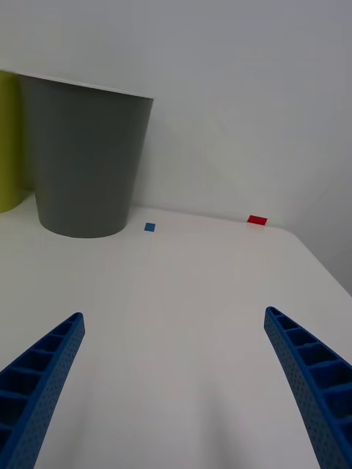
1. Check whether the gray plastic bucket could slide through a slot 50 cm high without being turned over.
yes
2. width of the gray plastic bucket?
16.8 cm
